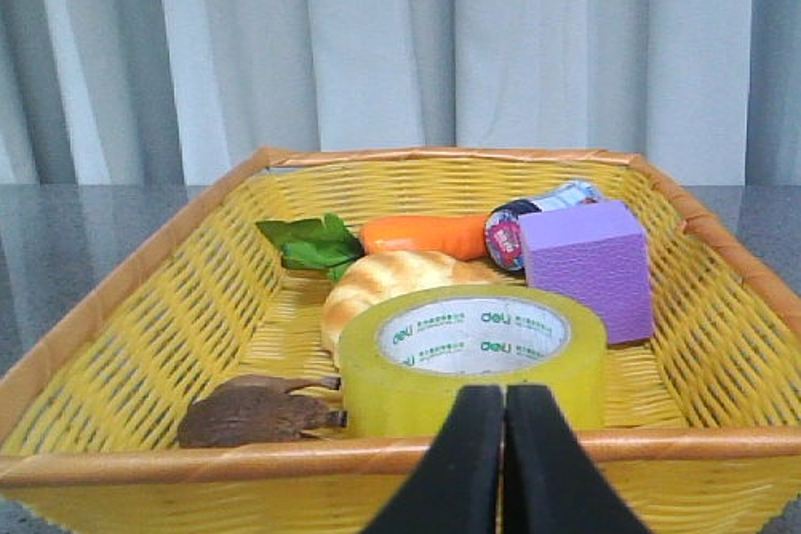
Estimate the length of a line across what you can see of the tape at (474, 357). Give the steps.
Actual size: about 10.2 cm
Opposite edges: (339, 364), (606, 353)
Apparent size = sqrt((606 - 339)^2 + (364 - 353)^2) = 267 px
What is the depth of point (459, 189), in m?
0.579
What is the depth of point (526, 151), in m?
0.586
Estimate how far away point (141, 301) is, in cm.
32.9
